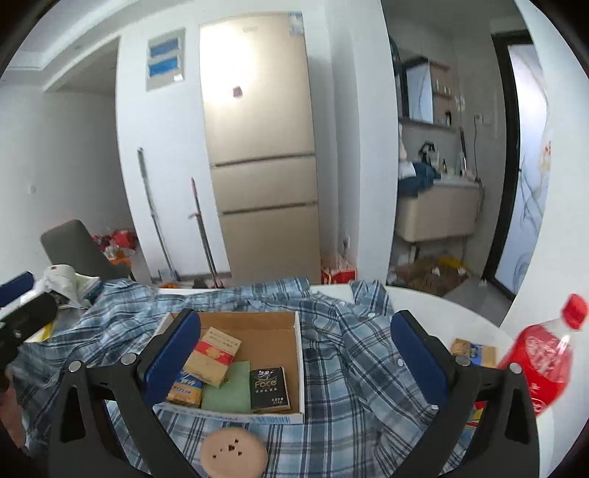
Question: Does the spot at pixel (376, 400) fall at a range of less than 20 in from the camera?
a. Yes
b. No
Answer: a

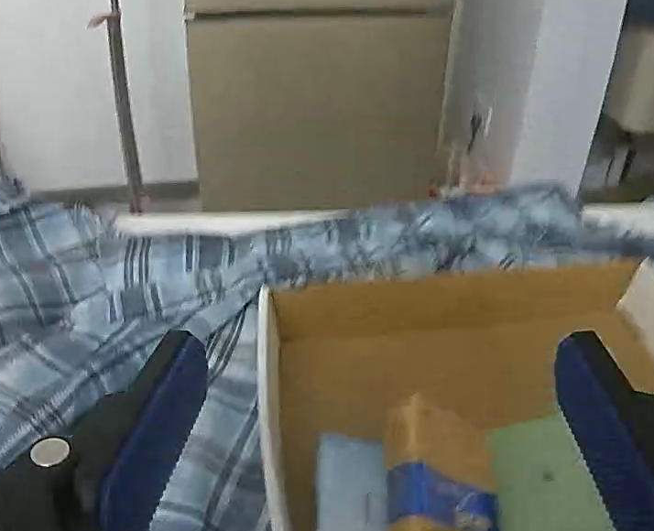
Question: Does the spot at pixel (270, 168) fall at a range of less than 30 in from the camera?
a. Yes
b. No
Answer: b

